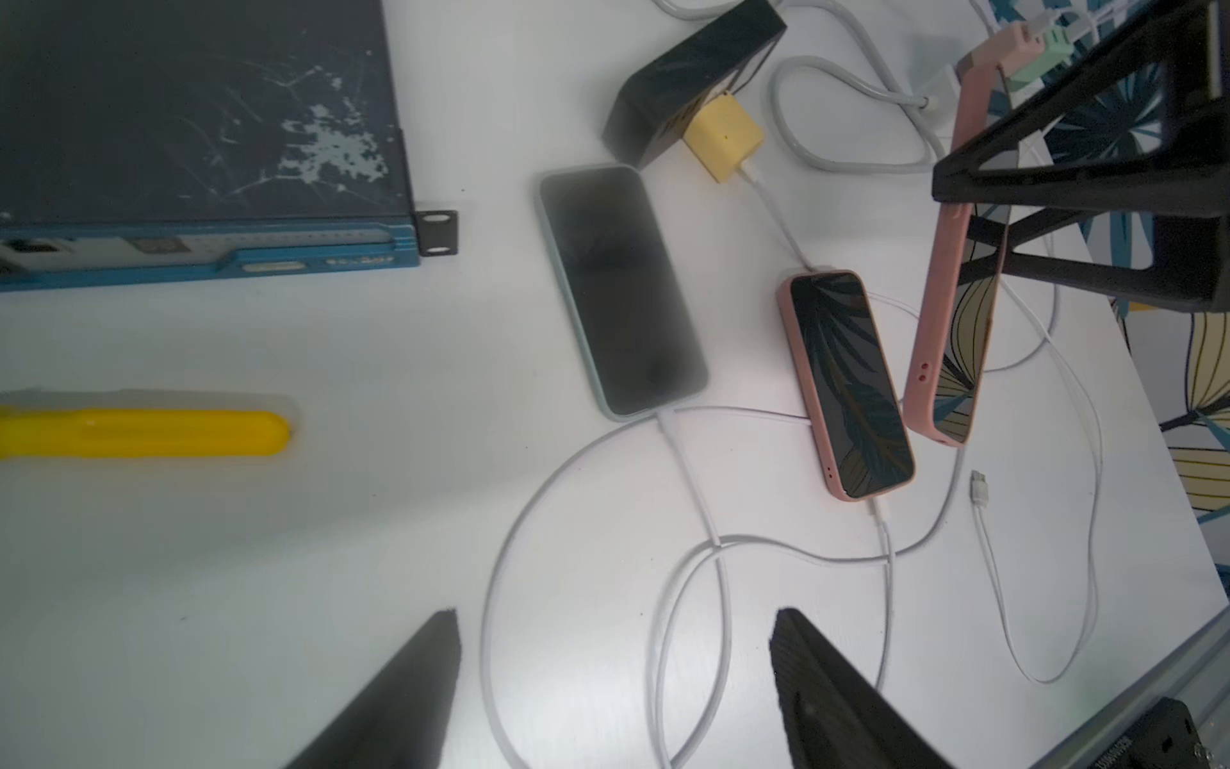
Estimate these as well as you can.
Question: depth check: the small display at (630, 313) vs the pink-cased phone at (980, 78), which is farther
Answer: The small display

Question: Longest side of the small display at (630, 313) — how long? A rough figure will do.
Answer: 15 cm

Question: I need the actual distance from the small display at (630, 313) to the pink-cased phone at (980, 78), not the on-screen one. A rough figure will do.
Answer: 18 cm

